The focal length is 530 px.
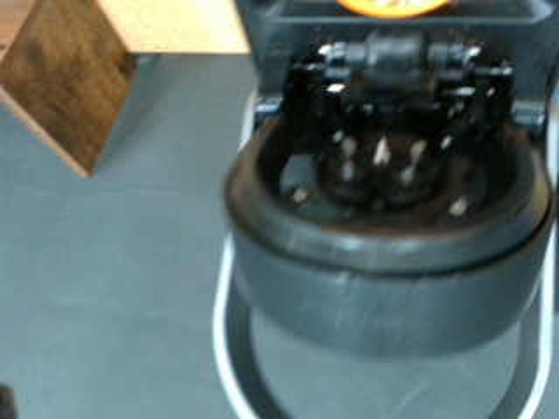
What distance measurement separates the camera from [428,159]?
0.177m

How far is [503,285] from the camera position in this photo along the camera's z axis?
0.478 ft

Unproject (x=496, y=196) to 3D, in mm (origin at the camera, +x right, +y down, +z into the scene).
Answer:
(62, -4, 159)

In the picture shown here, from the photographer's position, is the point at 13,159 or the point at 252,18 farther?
the point at 13,159

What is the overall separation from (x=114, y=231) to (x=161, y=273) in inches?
3.05

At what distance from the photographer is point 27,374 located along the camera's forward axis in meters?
0.467

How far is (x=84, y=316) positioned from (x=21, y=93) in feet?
0.703

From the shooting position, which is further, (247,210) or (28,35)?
(28,35)

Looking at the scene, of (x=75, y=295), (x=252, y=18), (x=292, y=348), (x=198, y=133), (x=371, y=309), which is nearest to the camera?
(x=371, y=309)

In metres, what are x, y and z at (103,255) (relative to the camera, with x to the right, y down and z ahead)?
(-0.178, 0.046, 0.518)

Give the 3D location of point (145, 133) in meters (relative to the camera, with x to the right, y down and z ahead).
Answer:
(-0.158, -0.083, 0.594)

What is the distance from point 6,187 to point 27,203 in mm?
40

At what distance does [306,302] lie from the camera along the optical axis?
0.153m

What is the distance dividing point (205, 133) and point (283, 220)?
43.5 cm

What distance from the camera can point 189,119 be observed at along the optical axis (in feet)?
1.927

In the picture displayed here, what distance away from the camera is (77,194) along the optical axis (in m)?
0.571

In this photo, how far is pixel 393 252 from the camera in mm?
138

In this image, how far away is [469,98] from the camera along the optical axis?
21.4 cm

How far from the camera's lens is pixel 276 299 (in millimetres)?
161

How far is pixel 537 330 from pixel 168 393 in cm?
32.9

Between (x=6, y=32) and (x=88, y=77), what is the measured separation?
0.105m

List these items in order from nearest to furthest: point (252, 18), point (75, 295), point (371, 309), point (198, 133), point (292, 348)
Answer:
1. point (371, 309)
2. point (252, 18)
3. point (292, 348)
4. point (75, 295)
5. point (198, 133)

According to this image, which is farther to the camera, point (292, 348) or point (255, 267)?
point (292, 348)
